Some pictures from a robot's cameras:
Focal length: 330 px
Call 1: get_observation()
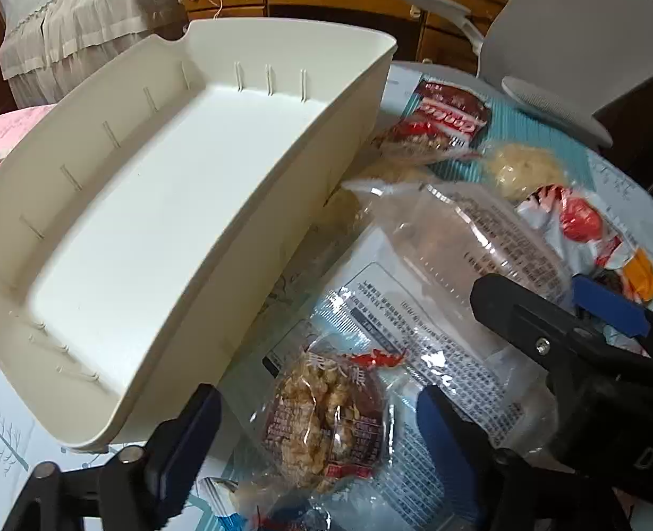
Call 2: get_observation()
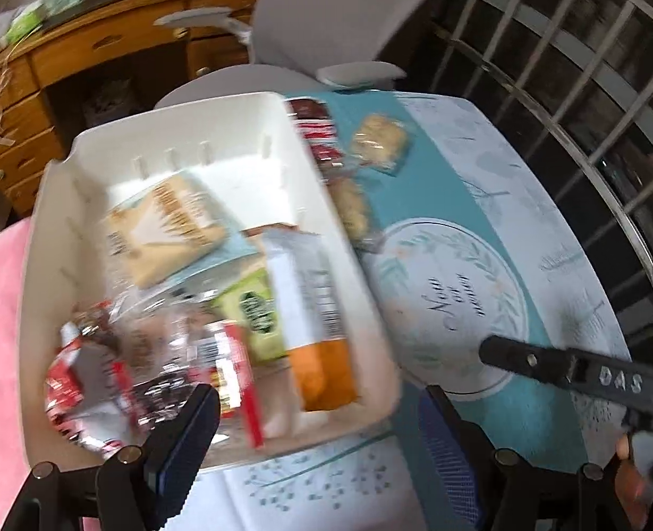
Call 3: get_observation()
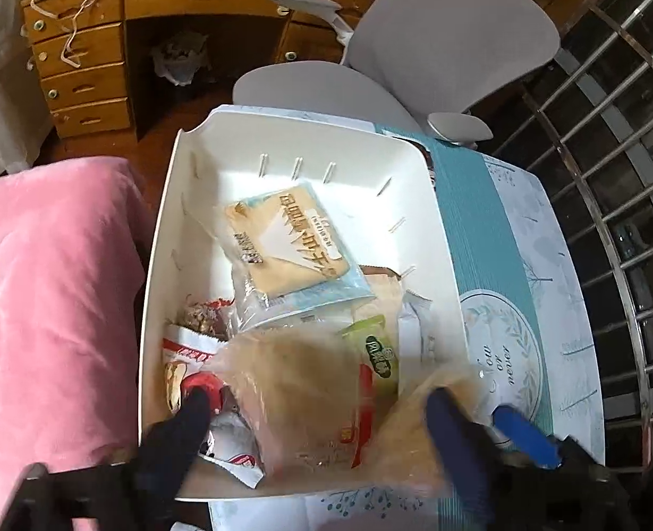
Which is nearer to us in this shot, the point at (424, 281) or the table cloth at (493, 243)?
point at (424, 281)
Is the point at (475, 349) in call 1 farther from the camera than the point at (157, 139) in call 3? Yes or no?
no
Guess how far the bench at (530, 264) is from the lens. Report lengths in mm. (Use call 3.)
466
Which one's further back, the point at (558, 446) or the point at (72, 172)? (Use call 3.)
point at (72, 172)
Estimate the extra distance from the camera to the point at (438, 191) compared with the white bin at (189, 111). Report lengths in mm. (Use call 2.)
113
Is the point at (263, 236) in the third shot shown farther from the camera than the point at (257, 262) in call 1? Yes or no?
yes
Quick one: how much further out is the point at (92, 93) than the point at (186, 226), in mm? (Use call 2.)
767
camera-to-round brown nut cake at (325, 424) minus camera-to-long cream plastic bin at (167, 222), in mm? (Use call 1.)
-116
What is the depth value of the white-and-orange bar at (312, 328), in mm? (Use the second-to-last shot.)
205
